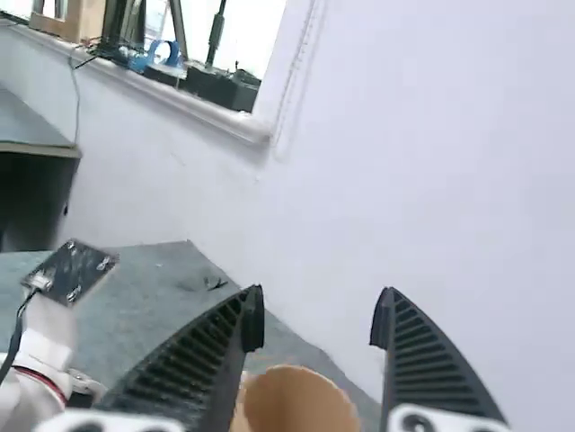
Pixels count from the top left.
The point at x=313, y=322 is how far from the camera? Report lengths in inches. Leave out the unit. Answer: 26.2
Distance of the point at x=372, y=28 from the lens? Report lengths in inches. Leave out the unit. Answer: 23.6
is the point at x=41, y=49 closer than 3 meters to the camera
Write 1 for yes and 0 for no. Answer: 1
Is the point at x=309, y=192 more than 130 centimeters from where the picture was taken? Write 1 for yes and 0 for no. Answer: 0
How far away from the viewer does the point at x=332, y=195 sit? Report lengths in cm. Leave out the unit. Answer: 64.0
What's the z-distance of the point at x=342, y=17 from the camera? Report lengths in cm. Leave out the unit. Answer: 63.2
